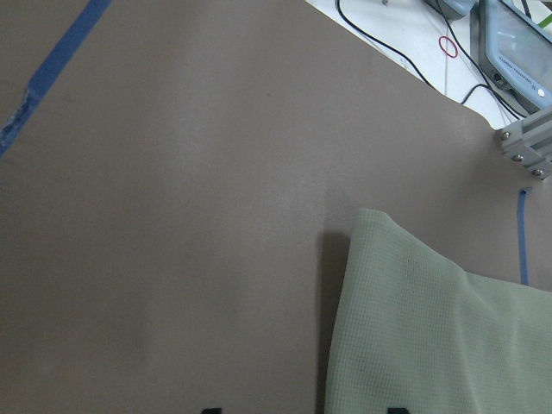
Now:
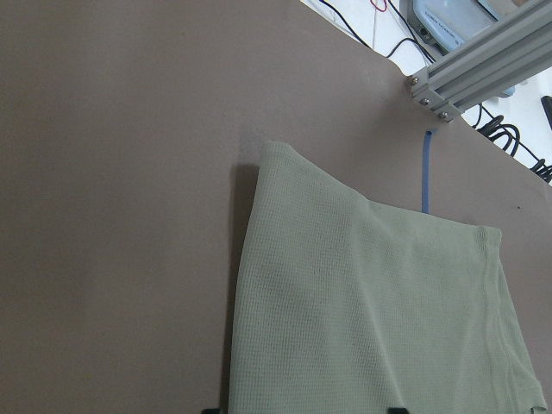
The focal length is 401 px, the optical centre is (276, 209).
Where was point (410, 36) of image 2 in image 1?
[483, 82]
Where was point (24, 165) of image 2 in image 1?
[108, 243]
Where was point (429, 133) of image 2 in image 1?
[523, 192]
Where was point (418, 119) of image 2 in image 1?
[511, 177]
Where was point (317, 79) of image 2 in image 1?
[405, 136]
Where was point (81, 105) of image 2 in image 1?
[168, 174]
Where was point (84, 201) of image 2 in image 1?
[168, 284]
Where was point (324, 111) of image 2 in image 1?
[414, 171]
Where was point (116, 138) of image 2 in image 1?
[203, 210]
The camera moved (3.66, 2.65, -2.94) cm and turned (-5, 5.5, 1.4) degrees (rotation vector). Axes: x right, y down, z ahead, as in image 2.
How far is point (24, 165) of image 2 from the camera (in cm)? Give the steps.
Match in image 1: (108, 243)
Lens distortion: small
With the camera's turn undone = (108, 243) rotated by (5, -5.5, -1.4) degrees = (62, 213)
Disparity in y = 213 - 165 = 48 px
Pixels from centre = 213 - 209 = 4 px
Depth = (focal length × move down - pixels from centre × move ahead) / disparity = (401 × 2.65 - 4 × (-2.94)) / 48 = (1062.65 - (-11.76)) / 48 = 1074.41 / 48 = 22.4 cm
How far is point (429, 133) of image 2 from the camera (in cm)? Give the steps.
Match in image 1: (523, 192)
Lens distortion: small
With the camera's turn undone = (523, 192) rotated by (5, -5.5, -1.4) degrees = (474, 153)
Disparity in x = 474 - 429 = 45 px
Pixels from centre = 474 - 276 = 198 px
Depth = (focal length × move right - pixels from centre × move ahead) / disparity = (401 × 3.66 - 198 × (-2.94)) / 45 = (1467.66 - (-582.12)) / 45 = 2049.78 / 45 = 45.6 cm
